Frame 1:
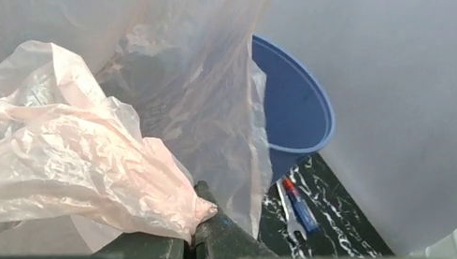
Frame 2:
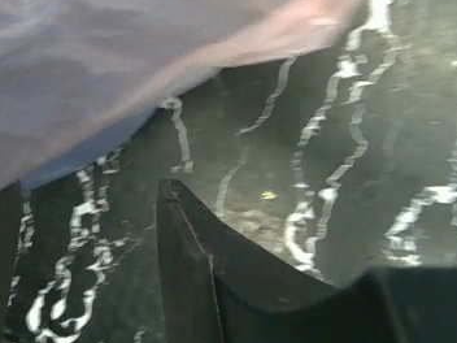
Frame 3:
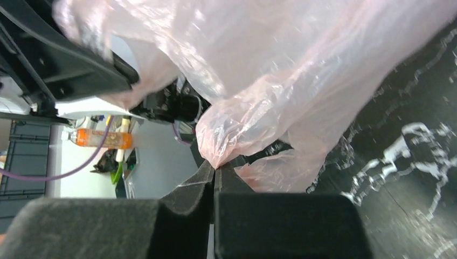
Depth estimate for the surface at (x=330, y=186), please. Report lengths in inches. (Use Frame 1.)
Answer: 38
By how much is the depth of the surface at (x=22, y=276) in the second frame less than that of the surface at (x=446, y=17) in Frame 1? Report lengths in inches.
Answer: 17
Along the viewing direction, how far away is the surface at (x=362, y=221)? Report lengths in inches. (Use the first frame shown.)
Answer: 37
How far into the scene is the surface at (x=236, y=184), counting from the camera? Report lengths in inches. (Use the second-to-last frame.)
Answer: 13
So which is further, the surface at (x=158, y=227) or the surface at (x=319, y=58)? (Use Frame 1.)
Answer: surface at (x=319, y=58)
